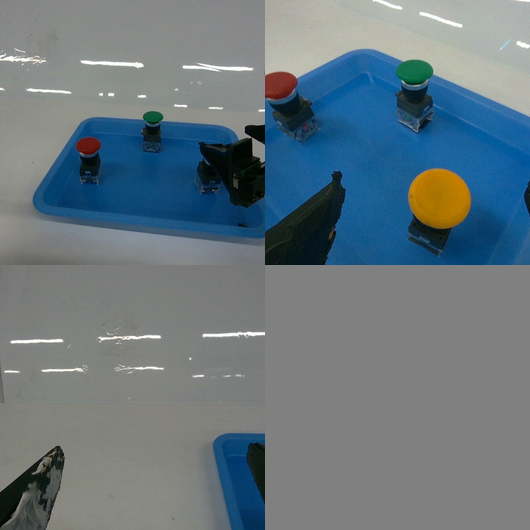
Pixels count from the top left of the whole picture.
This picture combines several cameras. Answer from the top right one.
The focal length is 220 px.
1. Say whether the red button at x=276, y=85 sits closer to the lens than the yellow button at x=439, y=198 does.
No
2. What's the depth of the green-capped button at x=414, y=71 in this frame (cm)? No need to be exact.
22 cm
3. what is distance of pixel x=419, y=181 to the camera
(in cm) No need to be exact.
14 cm
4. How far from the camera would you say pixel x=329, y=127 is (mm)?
283 mm
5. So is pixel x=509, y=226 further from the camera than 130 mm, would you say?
Yes
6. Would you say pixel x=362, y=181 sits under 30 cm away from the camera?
Yes
